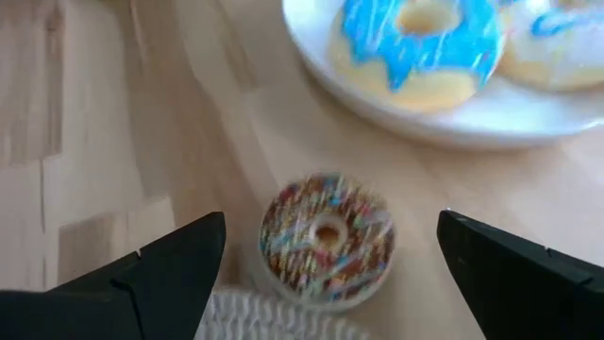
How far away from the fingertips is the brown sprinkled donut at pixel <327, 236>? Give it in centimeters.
0.6 cm
